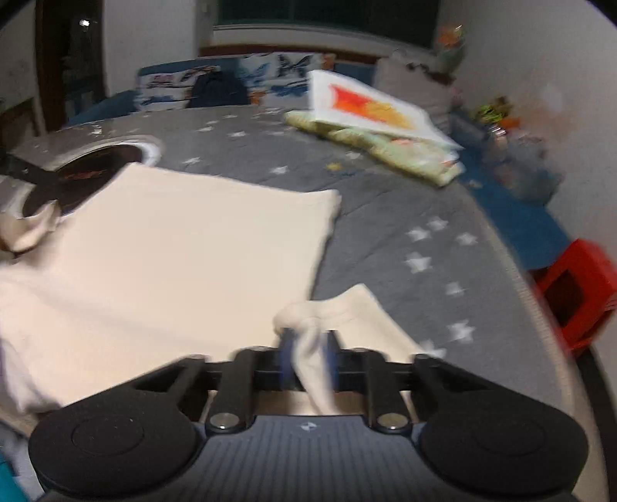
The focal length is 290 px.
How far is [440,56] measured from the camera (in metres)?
1.871

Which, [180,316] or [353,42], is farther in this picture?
[353,42]

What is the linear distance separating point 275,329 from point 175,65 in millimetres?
2098

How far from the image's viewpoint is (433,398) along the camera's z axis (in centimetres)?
6.3

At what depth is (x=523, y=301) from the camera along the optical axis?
0.742 ft

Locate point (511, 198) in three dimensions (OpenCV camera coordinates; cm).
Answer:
(96.0, -32.7, 109.2)

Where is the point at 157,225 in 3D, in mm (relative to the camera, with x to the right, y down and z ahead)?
(-145, -40, 246)

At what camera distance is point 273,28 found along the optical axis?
1810mm

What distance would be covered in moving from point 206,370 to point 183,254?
16.1cm

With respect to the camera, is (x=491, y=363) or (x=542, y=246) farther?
(x=542, y=246)

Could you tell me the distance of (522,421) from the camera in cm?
4.5

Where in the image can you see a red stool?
(574, 290)

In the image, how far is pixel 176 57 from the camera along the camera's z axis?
151.3 centimetres

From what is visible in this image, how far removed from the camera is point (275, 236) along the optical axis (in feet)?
0.814

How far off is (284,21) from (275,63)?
3.305ft

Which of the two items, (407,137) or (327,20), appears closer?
(407,137)

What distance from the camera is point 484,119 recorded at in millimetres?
1405

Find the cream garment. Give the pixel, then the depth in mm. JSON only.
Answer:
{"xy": [308, 320], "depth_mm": 159}

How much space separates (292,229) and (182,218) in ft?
0.353
